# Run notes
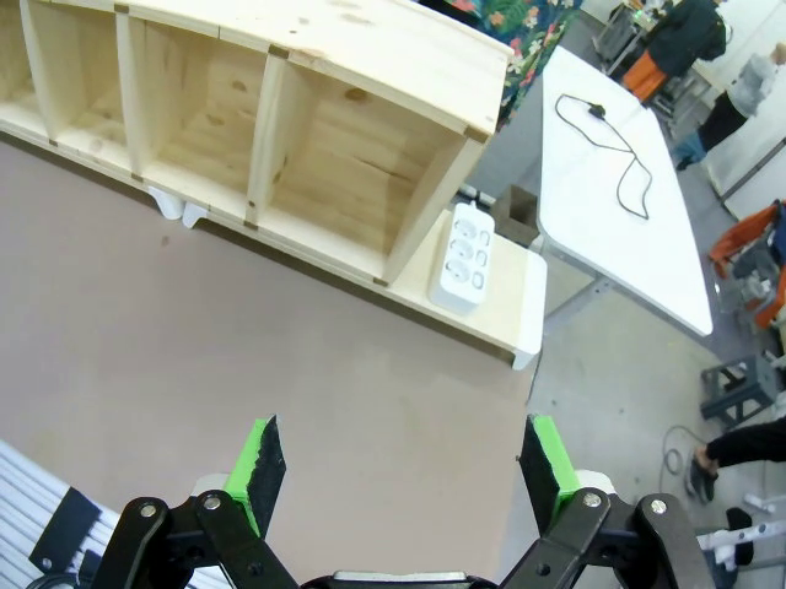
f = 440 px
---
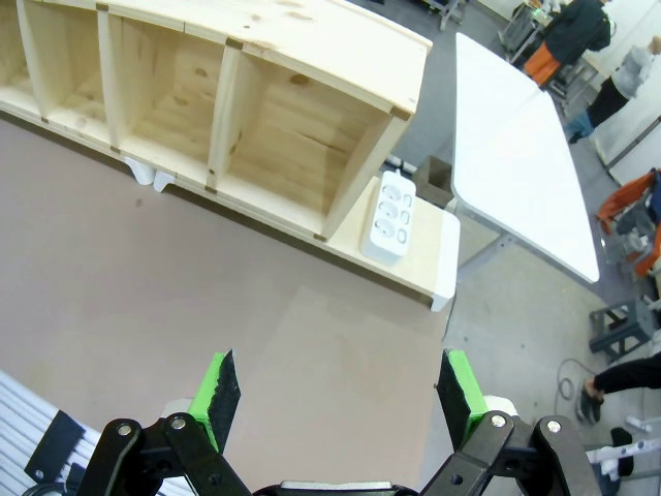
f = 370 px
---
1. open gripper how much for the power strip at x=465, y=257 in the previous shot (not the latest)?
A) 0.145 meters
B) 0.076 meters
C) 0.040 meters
B) 0.076 meters
